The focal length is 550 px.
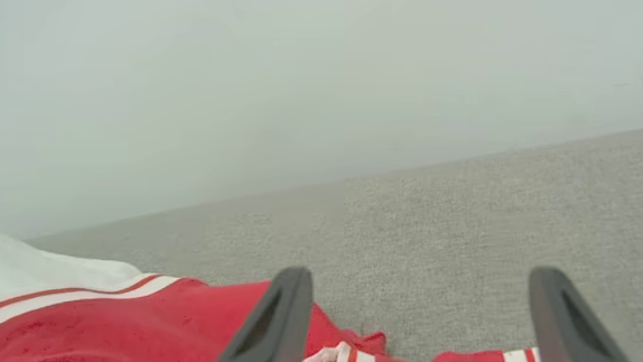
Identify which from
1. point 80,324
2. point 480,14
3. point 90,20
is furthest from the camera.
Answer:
point 90,20

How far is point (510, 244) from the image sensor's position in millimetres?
304

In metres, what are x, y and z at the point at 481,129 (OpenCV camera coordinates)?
(0.176, -0.058, 0.598)

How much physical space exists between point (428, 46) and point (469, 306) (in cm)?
36.5

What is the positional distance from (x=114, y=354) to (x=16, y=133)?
23.68 inches

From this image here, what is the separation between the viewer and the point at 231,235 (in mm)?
428

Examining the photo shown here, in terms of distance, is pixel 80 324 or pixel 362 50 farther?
pixel 362 50

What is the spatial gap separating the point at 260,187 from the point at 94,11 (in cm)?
25.1

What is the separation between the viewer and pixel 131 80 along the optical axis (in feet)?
2.191

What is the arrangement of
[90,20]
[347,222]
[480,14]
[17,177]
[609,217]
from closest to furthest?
[609,217], [347,222], [480,14], [90,20], [17,177]

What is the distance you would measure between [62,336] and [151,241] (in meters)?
0.235

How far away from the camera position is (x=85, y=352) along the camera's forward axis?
22.3cm

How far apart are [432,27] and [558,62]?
133 millimetres

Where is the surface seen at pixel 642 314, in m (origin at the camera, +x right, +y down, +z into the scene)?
(0.148, 0.061, 0.229)

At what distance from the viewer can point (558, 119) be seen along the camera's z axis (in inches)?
22.48

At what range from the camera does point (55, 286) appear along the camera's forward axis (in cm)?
25.8

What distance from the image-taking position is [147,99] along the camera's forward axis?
675mm

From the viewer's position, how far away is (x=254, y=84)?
63.5 centimetres

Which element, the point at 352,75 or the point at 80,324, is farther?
the point at 352,75

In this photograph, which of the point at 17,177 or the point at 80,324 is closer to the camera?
the point at 80,324

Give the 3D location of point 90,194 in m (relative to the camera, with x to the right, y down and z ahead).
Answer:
(-0.296, 0.020, 0.764)

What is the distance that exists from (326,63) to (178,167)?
23.6cm

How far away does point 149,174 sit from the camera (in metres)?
0.728
